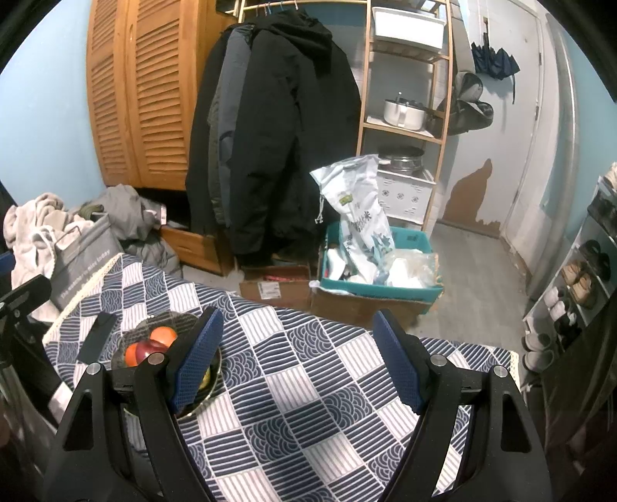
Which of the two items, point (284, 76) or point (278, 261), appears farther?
point (278, 261)

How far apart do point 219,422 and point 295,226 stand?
0.579 metres

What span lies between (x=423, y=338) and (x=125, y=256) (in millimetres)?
815

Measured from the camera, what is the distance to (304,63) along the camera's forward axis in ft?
1.669

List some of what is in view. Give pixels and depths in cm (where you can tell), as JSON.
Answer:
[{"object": "bowl", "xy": [154, 328]}, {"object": "teal crate", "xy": [382, 267], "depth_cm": 63.4}]

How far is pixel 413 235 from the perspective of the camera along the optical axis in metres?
0.756

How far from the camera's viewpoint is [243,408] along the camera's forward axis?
312 millimetres

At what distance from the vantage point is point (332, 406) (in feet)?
1.119

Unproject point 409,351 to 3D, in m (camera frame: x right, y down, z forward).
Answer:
(0.042, 0.038, 0.077)

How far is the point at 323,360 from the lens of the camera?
0.407 metres

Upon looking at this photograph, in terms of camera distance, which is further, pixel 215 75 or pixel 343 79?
pixel 343 79

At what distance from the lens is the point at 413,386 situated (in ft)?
0.213

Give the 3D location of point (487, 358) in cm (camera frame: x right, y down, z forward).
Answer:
(41.4, 23.9, 35.5)

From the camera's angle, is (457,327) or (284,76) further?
(457,327)

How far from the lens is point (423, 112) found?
24.82 inches

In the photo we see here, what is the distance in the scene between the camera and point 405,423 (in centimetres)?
30.6

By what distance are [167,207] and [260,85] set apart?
0.793 m

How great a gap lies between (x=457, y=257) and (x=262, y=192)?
126.1 cm
